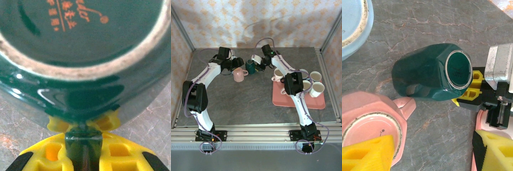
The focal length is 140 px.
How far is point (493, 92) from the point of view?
0.616 ft

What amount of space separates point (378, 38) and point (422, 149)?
21.0 cm

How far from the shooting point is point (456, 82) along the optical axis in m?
0.164

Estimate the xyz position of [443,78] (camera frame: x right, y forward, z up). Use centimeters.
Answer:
(1.8, 15.4, 0.8)

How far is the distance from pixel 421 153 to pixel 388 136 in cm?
20.3

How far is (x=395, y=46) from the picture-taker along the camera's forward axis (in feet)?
0.786

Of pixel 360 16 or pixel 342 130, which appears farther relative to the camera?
pixel 360 16

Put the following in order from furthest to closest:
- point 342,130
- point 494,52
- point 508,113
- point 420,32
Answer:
point 420,32
point 508,113
point 494,52
point 342,130

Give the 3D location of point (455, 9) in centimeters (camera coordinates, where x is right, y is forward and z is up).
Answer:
(6.7, 32.7, 17.9)

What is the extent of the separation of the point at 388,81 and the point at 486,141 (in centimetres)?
18.8

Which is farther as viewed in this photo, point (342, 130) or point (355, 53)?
point (355, 53)

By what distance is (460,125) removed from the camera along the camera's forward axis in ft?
1.066

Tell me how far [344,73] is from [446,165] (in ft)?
0.870

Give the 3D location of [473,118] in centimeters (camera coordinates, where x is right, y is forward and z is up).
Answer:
(11.9, 35.3, -8.5)

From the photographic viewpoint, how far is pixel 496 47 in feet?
0.482

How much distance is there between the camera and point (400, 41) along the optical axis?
0.245m

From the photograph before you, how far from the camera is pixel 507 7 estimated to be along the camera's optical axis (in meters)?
0.440

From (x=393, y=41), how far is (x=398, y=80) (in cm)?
7.0

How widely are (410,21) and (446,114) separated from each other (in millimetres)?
197

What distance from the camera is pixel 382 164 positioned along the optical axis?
0.238ft

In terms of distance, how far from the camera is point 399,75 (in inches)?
8.45

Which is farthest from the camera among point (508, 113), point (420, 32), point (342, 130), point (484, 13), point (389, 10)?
point (484, 13)

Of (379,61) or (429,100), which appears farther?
(379,61)
